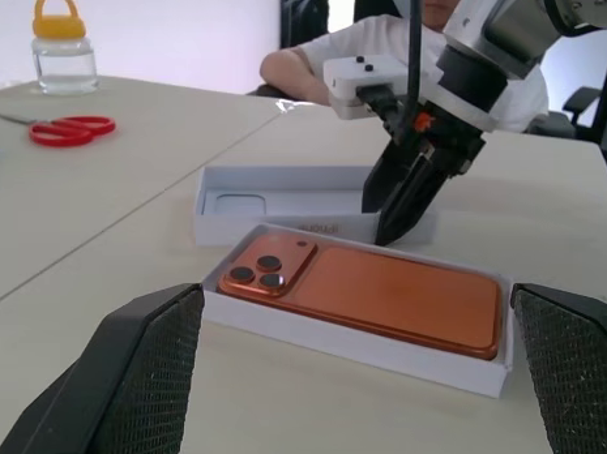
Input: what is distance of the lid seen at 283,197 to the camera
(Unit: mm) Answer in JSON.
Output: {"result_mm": 441}
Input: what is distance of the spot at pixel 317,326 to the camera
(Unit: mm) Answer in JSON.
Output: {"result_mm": 266}
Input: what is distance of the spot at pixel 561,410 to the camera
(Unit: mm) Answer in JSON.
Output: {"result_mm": 82}
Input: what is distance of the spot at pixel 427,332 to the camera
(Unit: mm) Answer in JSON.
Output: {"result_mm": 259}
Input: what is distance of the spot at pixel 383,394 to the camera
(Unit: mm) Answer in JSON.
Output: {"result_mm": 245}
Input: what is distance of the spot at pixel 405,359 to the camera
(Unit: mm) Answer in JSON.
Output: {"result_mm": 255}
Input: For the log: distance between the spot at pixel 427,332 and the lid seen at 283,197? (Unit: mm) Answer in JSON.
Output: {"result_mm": 214}
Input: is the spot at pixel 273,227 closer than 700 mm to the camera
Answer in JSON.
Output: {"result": true}
